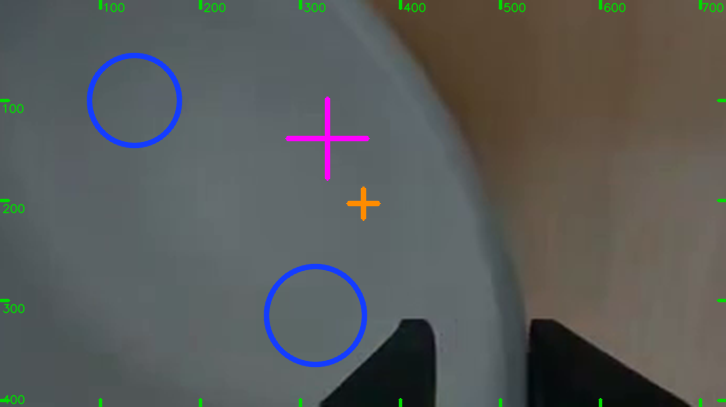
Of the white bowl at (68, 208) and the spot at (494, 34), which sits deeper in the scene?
the white bowl at (68, 208)

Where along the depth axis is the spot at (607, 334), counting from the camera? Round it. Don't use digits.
sixteen centimetres

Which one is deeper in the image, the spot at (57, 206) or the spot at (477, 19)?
the spot at (57, 206)

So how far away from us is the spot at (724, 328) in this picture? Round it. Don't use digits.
fifteen centimetres

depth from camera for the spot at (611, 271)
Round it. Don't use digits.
fifteen centimetres

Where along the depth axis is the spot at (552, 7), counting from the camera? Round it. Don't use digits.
thirteen centimetres

